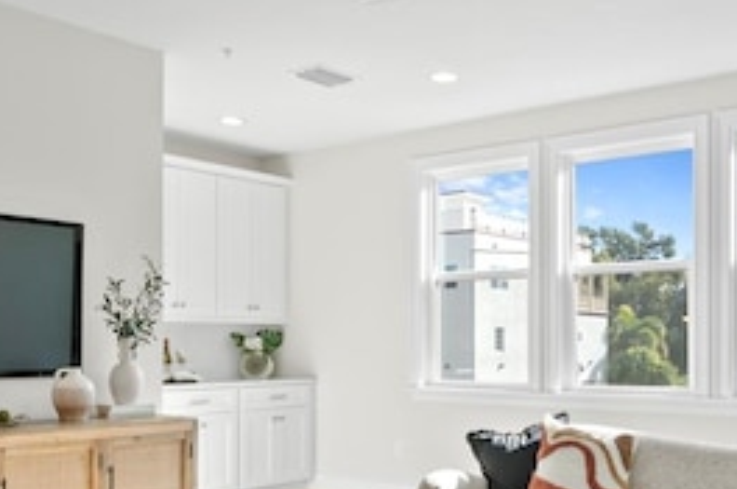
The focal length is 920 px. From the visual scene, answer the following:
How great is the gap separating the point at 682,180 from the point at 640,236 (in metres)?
0.41

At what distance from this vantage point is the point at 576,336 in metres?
5.64

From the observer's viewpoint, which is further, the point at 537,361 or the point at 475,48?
the point at 537,361

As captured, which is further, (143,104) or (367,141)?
(367,141)

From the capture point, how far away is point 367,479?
6565 millimetres

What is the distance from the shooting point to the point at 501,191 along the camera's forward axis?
20.2 feet

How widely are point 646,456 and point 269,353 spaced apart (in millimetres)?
3842

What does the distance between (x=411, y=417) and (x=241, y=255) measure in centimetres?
172

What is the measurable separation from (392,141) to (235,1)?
2586 millimetres

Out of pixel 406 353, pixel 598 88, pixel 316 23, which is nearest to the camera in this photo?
pixel 316 23

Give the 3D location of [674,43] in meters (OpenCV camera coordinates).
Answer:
(1.52, -0.99, 4.49)

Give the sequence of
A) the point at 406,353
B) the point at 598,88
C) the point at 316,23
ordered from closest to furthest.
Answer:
the point at 316,23 < the point at 598,88 < the point at 406,353

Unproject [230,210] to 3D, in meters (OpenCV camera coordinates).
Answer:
(-0.95, -0.22, 6.80)

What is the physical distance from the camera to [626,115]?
213 inches

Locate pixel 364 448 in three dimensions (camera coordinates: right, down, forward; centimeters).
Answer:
(-1, 148, 662)

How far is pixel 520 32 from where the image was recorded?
14.6 feet

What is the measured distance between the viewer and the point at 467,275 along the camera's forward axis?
624 cm

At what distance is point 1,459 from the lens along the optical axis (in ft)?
12.2

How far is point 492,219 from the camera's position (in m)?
6.19

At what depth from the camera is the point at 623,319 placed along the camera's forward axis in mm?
5444

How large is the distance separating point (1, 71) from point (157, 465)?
1.88 meters

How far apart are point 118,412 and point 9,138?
1320 mm

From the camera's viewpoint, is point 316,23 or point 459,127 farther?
point 459,127
